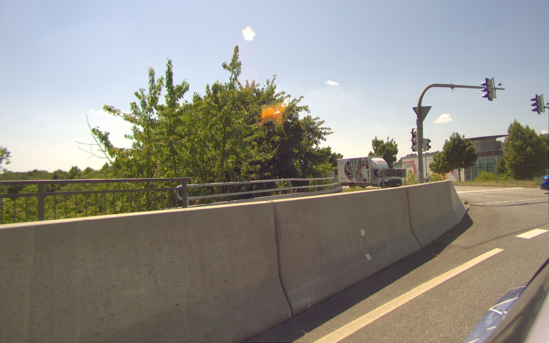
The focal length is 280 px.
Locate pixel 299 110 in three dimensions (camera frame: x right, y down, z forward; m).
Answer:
(1.56, -3.02, 15.55)

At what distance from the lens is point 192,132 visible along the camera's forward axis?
10.1m

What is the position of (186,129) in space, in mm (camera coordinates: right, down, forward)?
(-2462, -1082, 8271)

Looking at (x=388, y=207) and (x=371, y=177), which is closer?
(x=388, y=207)

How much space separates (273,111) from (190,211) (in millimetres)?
9432

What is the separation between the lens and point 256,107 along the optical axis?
13.7m

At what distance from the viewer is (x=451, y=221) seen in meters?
7.12

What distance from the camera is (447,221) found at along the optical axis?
22.9ft

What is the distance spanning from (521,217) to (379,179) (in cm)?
2011

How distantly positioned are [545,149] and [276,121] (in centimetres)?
4355

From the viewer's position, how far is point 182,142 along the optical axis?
9.18 meters

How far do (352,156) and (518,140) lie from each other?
86.3ft

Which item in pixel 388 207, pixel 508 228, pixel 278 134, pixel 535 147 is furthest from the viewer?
pixel 535 147

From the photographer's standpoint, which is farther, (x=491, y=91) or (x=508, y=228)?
(x=491, y=91)

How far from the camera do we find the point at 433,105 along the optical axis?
1377 centimetres

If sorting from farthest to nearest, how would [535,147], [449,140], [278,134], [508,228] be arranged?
[449,140]
[535,147]
[278,134]
[508,228]

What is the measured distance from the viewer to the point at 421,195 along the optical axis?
6040 mm

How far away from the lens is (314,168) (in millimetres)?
16023

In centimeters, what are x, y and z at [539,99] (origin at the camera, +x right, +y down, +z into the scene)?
(1916, -471, 2019)

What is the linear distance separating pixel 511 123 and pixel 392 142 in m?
16.4

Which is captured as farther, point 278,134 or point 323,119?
point 323,119

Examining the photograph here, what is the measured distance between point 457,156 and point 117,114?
52865 millimetres

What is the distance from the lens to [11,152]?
5.97m
